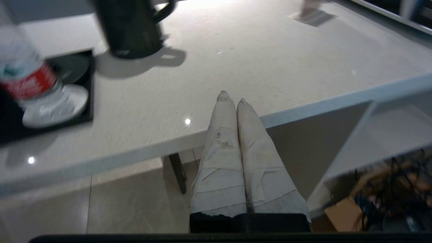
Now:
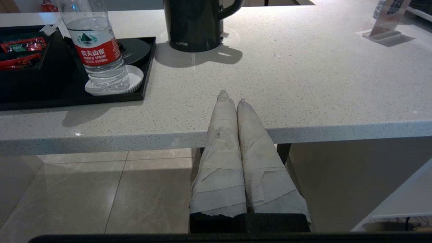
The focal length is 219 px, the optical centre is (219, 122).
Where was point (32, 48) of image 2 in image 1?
out of view
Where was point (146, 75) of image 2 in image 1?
[90, 93]
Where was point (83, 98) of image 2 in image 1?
[24, 133]
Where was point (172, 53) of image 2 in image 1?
[115, 63]
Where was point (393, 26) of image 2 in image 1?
[317, 5]
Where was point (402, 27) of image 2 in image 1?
[325, 6]
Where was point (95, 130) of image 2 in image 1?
[46, 163]
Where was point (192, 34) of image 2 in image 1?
[131, 41]
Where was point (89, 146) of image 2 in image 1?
[44, 181]
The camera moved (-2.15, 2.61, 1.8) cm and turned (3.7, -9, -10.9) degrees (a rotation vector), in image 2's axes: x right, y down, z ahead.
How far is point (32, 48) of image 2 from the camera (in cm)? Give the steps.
In image 1: out of view, so can't triangulate
Estimated depth ≈ 38.2 cm
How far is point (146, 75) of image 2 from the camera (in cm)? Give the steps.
In image 1: (90, 93)
Lens distortion: small
With the camera's turn undone = (90, 93) rotated by (-3.7, 9, 10.9) degrees = (139, 90)
Parallax in y = 90 − 75 = 15 px
Pixels from centre = 90 − 122 = -32 px
Depth = (focal length × move down − pixels from centre × move ahead) ÷ parallax = (219 × 2.61 − (-32) × 1.8) ÷ 15 = (571.59 − (-57.6)) ÷ 15 = 629.19 ÷ 15 = 41.9 cm
